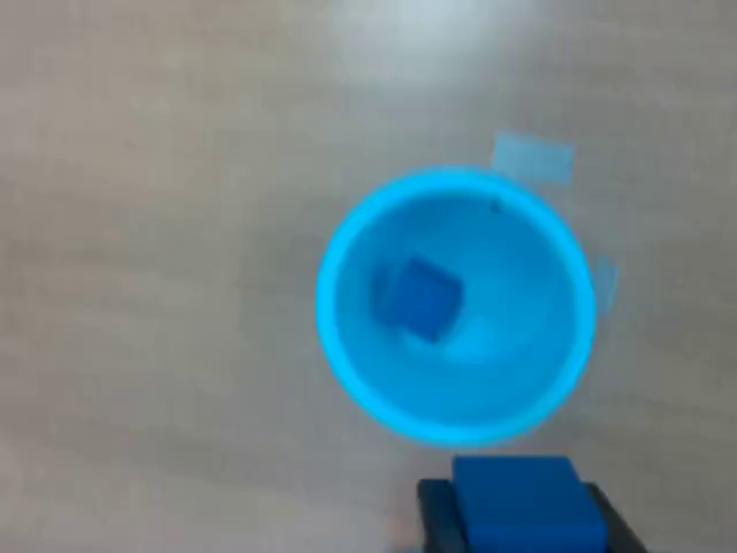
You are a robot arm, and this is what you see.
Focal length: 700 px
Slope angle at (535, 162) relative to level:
1 deg
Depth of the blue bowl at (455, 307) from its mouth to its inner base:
6.8 centimetres
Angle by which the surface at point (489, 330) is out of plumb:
84 deg
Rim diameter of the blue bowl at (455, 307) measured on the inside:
9.2 centimetres
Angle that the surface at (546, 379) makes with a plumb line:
5 deg
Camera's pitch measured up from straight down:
18 deg
